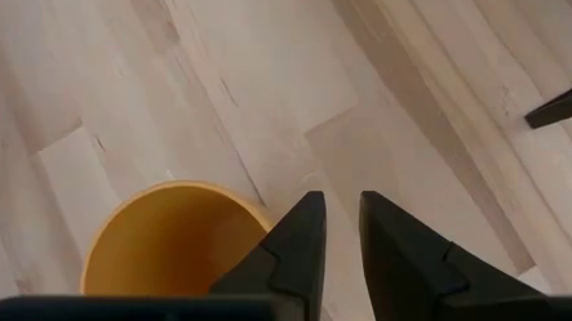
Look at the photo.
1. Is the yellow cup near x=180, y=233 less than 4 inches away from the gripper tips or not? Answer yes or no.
No.
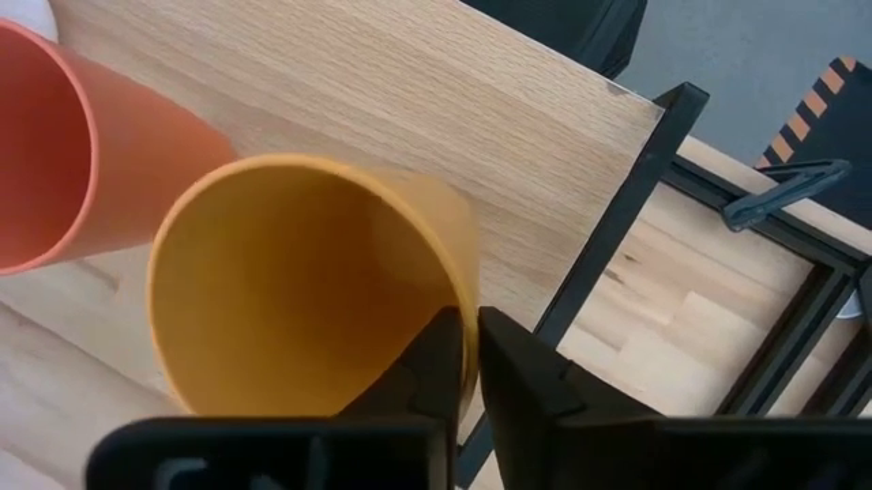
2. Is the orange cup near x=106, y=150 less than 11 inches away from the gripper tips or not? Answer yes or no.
Yes.
